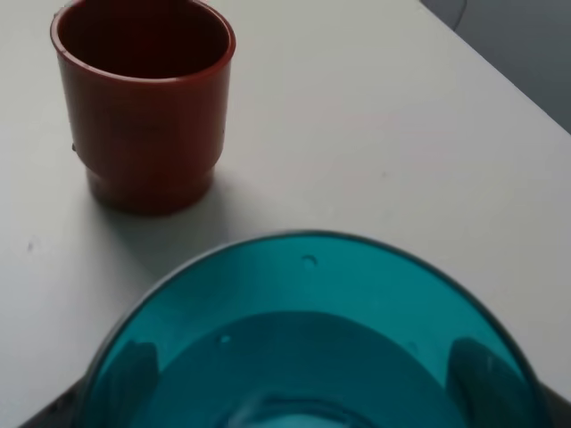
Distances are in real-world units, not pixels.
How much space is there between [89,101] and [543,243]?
0.259m

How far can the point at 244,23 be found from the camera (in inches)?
16.61

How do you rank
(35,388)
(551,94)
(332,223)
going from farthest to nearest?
(551,94) → (332,223) → (35,388)

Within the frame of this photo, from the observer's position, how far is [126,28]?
0.910 ft

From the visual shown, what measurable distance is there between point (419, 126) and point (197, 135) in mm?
181

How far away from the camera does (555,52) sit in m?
0.529

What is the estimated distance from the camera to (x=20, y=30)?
0.376m

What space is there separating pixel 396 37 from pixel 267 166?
0.623 ft

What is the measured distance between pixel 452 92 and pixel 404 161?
0.094 m

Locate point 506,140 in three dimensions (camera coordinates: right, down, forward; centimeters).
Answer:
(15.2, -5.2, 38.1)

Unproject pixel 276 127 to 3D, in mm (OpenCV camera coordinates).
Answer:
(-7, -58, 355)

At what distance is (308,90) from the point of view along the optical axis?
0.384m

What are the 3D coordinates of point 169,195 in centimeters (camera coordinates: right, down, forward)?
(-6.2, -1.1, 28.5)

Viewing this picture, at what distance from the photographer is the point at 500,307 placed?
0.288 m

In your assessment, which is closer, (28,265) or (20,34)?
(28,265)

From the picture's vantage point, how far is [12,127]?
0.319 meters

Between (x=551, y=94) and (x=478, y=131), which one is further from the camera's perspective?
(x=551, y=94)

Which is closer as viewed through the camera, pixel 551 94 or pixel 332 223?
pixel 332 223

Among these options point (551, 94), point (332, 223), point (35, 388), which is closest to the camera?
point (35, 388)

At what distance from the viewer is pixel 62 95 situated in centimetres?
34.2

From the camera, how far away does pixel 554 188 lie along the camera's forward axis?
0.356 meters

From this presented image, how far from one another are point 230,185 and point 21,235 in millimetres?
111
